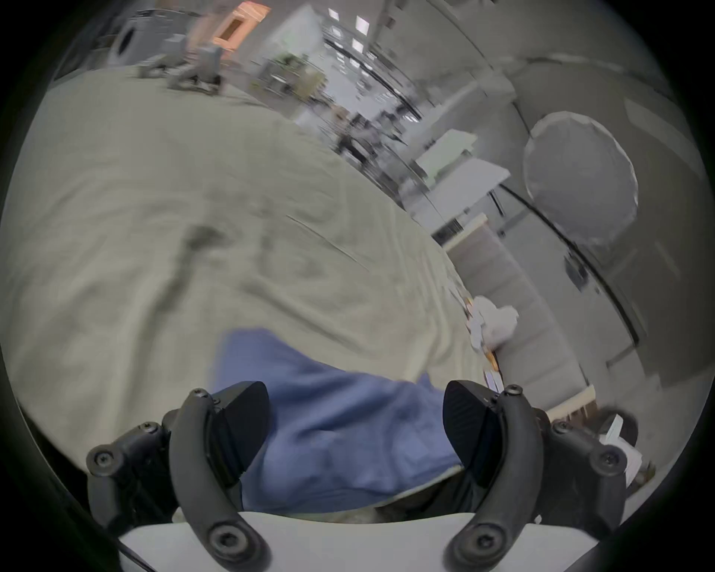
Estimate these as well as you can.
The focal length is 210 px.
### depth from camera for the spot at <354, 264>
Give it in centimeters. Tell me briefly.
Maybe 38.1 cm.

### Of the spot at <236, 228> and the spot at <337, 276>, which is a longer way from the camera? Tell me briefly.
The spot at <337, 276> is further.

### Estimate how far the spot at <469, 445> lies from the spot at <337, 276> in the physical scene. Give it in centimeters. Tell me briefly.
Roughly 28.3 cm in a straight line.

### Measure how much further back the spot at <423, 219> is relative to the spot at <345, 338>. Give it in centimeters. Tell me briefly.
Around 300.8 cm, I think.

### So how far away from us is the spot at <469, 445> in this picture in centimeters? Tell me briefly.
That's 6.5 cm.

